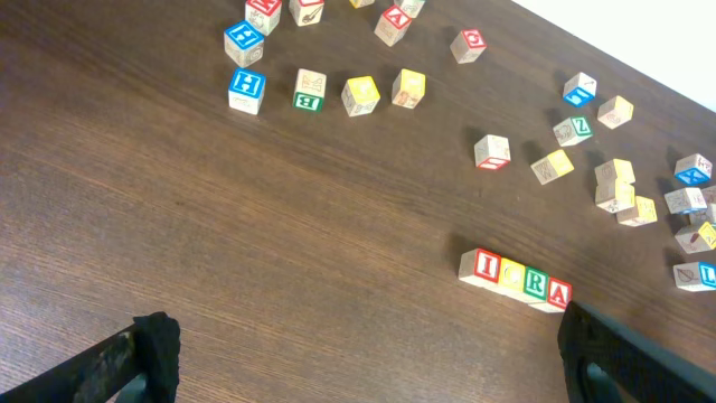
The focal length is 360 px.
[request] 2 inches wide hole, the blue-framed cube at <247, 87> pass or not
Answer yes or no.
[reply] Yes
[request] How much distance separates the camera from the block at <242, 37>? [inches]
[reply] Approximately 14.9 inches
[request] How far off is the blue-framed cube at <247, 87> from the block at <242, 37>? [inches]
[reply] Approximately 2.4 inches
